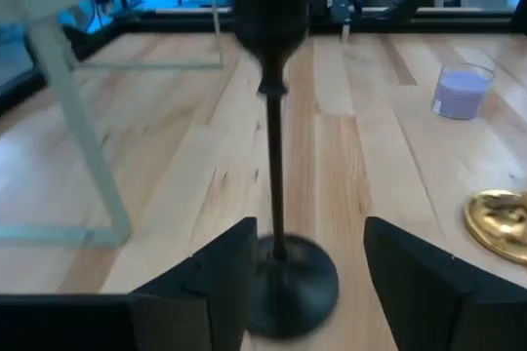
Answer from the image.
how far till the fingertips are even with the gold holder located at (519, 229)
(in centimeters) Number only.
8.6
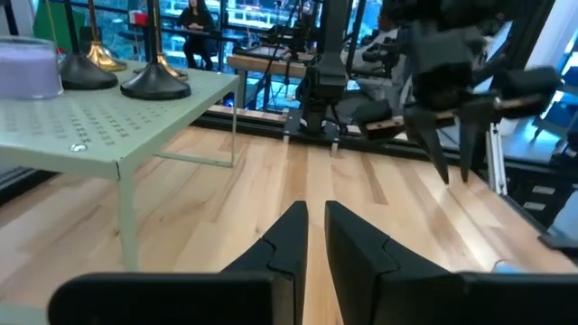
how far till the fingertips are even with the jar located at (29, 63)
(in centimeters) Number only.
15.0
